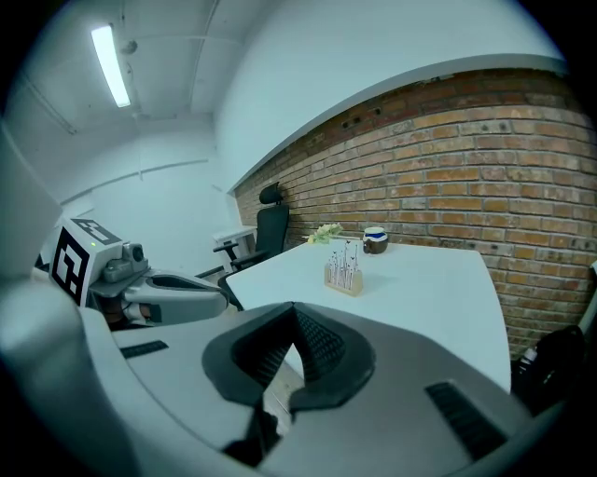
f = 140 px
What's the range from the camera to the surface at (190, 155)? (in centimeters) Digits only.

195

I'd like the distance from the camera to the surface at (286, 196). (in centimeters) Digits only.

124

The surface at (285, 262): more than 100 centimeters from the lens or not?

No.

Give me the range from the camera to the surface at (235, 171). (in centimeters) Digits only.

171

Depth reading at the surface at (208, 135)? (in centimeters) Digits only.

208

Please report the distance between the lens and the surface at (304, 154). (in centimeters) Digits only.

94

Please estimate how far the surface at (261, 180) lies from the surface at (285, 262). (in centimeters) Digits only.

124

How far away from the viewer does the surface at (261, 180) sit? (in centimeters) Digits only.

152

